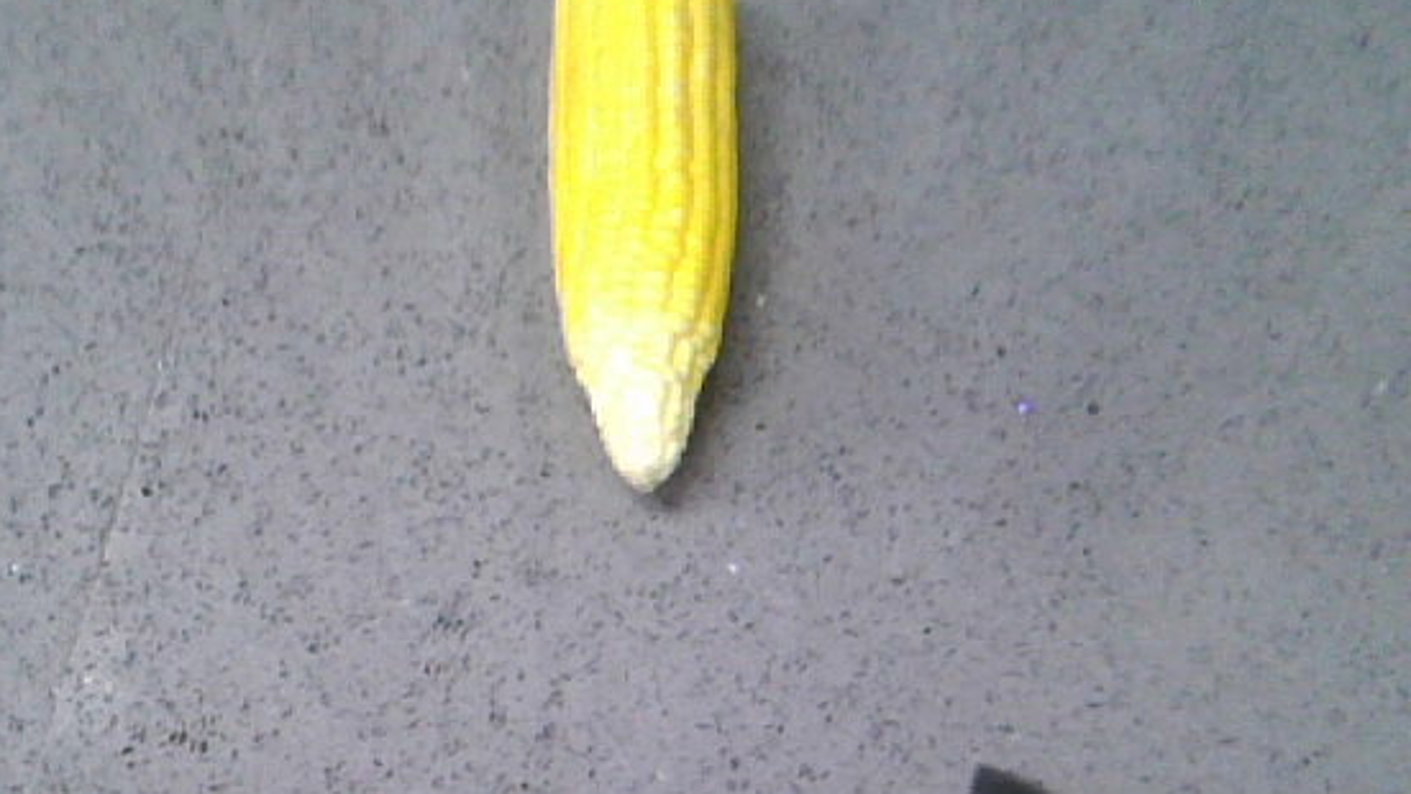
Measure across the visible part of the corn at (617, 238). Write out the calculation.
Physical span: about 4.3 cm
Endpoints: (554, 238), (733, 238)
Apparent span = 733 - 554 = 179 px
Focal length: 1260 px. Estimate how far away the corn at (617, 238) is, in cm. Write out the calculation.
Depth = focal length * physical span / apparent span = 1260 * 4.3 / 179 = 30.3 cm
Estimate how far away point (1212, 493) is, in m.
0.30
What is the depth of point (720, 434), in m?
0.32
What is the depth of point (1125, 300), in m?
0.34
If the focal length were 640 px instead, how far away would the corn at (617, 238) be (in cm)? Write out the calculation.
Depth = focal length * physical span / apparent span = 640 * 4.3 / 179 = 15.4 cm
